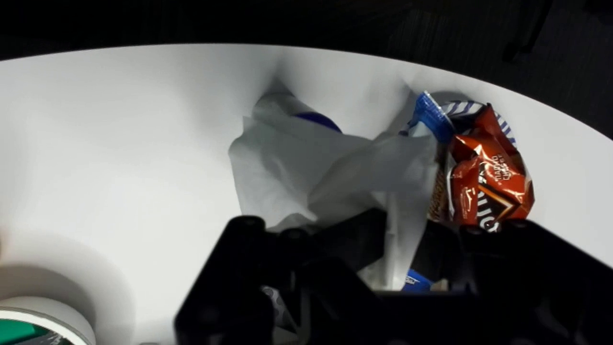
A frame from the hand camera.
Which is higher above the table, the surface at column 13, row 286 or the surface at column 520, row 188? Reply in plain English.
The one that's higher is the surface at column 520, row 188.

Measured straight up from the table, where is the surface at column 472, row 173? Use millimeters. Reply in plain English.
Measured up from the table, the surface at column 472, row 173 is at 108mm.

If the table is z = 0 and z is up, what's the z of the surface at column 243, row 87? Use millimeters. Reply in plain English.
Relative to the table, the height of the surface at column 243, row 87 is 0mm.

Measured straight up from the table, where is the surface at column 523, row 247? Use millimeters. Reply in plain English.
Relative to the table, the height of the surface at column 523, row 247 is 248mm.

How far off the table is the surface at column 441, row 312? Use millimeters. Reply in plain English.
Relative to the table, the height of the surface at column 441, row 312 is 271mm.

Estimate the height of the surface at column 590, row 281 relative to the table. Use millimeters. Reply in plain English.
Relative to the table, the height of the surface at column 590, row 281 is 270mm.

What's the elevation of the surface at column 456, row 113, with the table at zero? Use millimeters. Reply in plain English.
Measured up from the table, the surface at column 456, row 113 is at 34mm.

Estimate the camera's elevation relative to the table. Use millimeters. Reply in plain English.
The lens's height over the table is 332mm.

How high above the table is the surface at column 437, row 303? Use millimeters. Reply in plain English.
The surface at column 437, row 303 is 268mm above the table.

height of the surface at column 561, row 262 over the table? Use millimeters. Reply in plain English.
Measured up from the table, the surface at column 561, row 262 is at 260mm.

